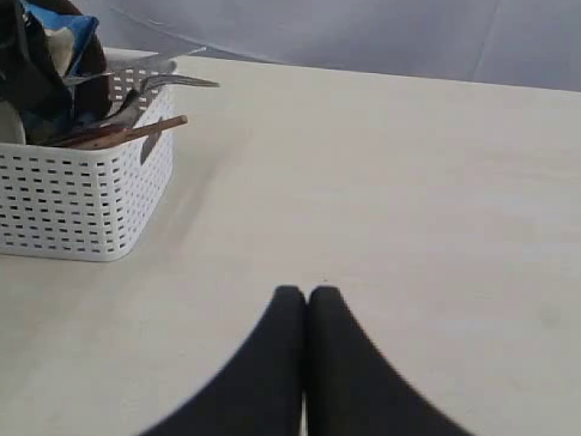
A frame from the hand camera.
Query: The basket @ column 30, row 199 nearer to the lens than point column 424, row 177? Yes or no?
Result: yes
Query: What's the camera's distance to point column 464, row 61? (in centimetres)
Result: 94.3 centimeters
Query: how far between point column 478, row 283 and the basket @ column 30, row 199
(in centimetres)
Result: 30.5 centimeters
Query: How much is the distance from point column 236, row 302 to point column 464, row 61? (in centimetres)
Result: 70.8 centimeters
